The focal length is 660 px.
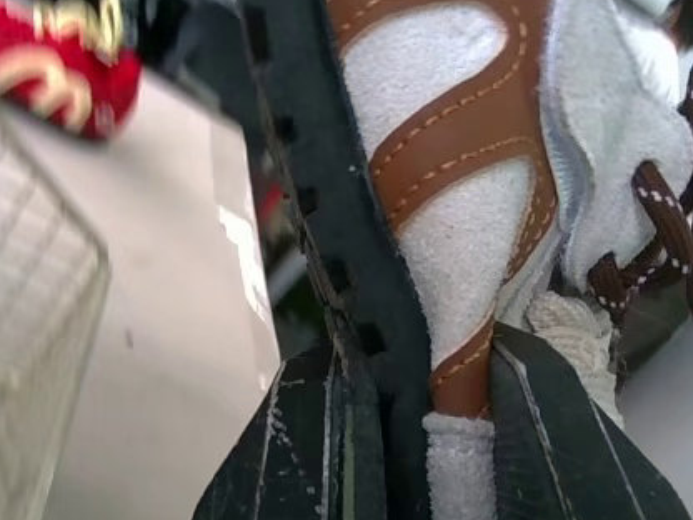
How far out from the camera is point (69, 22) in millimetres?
482

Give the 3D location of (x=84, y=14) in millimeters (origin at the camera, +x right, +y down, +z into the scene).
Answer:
(-191, -179, 494)

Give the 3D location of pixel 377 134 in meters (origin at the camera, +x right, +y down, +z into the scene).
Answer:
(0.004, -0.016, 0.085)

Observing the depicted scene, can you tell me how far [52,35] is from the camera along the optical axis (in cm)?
46.9

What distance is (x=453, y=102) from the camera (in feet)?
0.284

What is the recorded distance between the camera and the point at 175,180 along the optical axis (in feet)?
1.848

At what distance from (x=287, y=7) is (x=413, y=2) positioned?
0.018m

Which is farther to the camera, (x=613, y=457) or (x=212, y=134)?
(x=212, y=134)

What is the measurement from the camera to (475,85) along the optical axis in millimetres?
88

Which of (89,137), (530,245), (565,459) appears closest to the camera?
(565,459)

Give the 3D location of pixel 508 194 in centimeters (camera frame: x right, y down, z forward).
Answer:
(2.1, -0.8, 8.5)

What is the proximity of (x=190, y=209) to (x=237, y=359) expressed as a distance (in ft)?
0.538

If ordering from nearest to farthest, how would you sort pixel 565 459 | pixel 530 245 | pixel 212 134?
pixel 565 459
pixel 530 245
pixel 212 134

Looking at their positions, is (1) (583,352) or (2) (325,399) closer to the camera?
(2) (325,399)

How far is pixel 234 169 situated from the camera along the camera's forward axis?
67.3cm

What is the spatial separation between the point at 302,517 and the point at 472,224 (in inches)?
1.65

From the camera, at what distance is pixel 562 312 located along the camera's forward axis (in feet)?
0.350

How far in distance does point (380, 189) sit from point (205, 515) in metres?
0.044

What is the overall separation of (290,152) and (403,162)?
14 millimetres

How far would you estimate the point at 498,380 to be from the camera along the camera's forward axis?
0.254ft

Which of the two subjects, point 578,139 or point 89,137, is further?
point 89,137

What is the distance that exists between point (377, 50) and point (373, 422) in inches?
1.87

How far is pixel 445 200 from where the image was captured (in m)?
0.083
